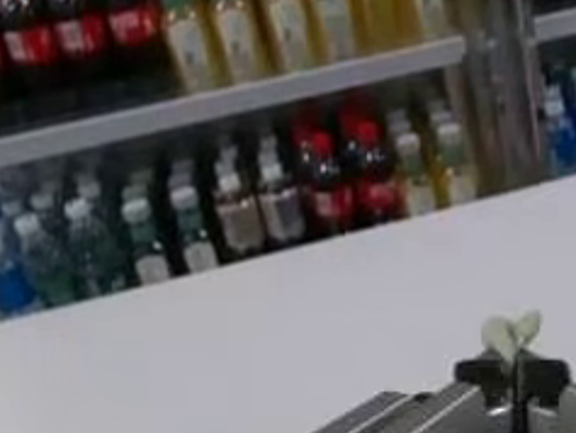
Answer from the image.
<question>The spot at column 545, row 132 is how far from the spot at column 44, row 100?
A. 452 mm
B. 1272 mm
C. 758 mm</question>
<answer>C. 758 mm</answer>
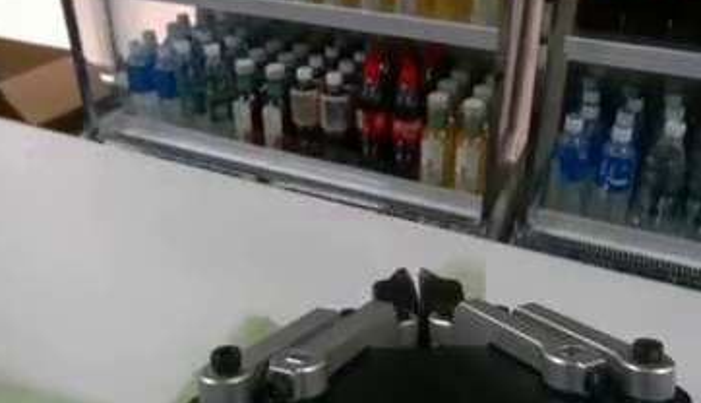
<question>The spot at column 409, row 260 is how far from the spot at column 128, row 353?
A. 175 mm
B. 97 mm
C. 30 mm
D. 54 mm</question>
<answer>A. 175 mm</answer>
